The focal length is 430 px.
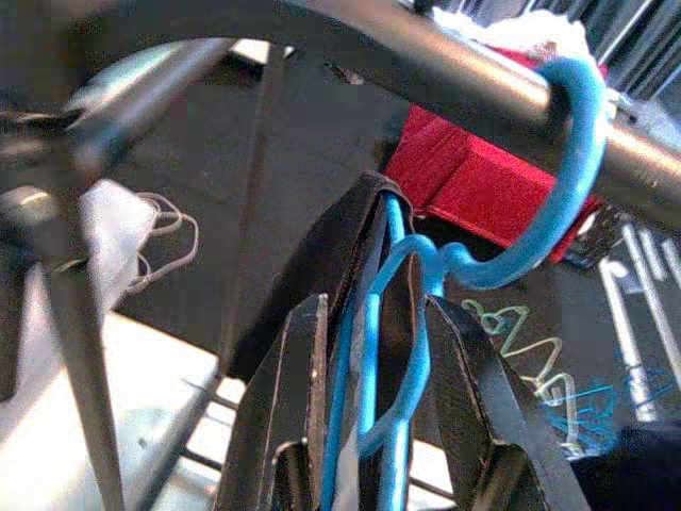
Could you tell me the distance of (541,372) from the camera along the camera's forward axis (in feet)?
3.971

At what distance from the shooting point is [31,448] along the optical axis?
0.759 meters

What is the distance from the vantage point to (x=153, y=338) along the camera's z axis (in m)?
0.950

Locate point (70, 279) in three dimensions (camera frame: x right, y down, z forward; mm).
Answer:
(-111, 13, 176)

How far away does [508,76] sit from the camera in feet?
0.351

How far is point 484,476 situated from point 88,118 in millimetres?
158

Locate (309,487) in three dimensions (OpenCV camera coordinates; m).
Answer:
(-0.005, 0.038, 0.068)

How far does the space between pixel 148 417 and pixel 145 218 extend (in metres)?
0.397

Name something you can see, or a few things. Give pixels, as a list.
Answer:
- blue hanger (577, 162)

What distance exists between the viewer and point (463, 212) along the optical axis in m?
1.222

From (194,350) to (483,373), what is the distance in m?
0.973

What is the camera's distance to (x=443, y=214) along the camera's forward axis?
48.34 inches

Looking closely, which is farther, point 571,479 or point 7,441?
point 7,441

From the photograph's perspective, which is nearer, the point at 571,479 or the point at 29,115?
the point at 571,479

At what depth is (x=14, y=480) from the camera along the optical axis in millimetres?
725

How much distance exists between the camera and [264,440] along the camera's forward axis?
0.221 feet

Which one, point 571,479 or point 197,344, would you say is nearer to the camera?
point 571,479
